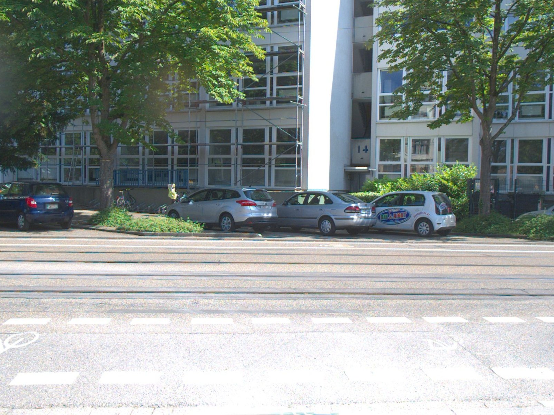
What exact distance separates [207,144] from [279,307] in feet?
71.0

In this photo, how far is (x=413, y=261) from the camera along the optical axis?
12031 millimetres

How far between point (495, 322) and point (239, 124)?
21.8 m

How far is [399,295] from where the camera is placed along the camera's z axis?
8.27 metres

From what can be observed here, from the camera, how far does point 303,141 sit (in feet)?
86.4

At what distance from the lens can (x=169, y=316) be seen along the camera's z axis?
22.6ft

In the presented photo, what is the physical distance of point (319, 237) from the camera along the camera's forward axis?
1805cm

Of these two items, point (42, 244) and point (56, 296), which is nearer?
point (56, 296)

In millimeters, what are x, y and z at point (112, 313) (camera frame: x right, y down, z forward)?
(-2033, 1243, 6855)

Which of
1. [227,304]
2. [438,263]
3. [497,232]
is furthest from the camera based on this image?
[497,232]

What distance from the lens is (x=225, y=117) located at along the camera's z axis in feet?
91.2

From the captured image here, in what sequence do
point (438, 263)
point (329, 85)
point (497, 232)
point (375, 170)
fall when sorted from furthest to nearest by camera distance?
point (375, 170)
point (329, 85)
point (497, 232)
point (438, 263)

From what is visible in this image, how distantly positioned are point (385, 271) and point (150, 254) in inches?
207

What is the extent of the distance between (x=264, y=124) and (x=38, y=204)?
12593 mm

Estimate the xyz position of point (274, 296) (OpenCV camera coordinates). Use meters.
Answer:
(-0.03, 1.20, 7.94)

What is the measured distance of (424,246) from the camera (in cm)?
1536

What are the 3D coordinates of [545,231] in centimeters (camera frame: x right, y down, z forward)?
(868, 73, 1830)

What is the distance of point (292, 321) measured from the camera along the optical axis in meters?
6.67

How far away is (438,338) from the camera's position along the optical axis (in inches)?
237

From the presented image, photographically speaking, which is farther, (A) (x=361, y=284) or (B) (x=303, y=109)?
(B) (x=303, y=109)

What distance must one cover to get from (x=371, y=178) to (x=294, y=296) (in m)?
25.0

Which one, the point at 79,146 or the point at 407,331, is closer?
the point at 407,331

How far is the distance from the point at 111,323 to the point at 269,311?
6.42 feet
